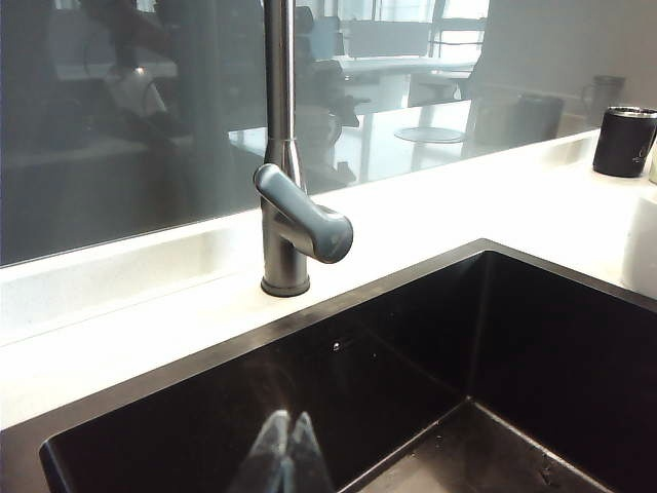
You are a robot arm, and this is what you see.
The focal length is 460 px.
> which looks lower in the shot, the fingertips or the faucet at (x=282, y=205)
The fingertips
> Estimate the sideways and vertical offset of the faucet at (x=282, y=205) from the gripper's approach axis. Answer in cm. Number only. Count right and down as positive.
(-3.1, 5.3)
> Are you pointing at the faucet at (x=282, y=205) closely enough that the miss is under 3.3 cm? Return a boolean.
False
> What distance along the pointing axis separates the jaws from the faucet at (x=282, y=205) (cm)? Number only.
23.4
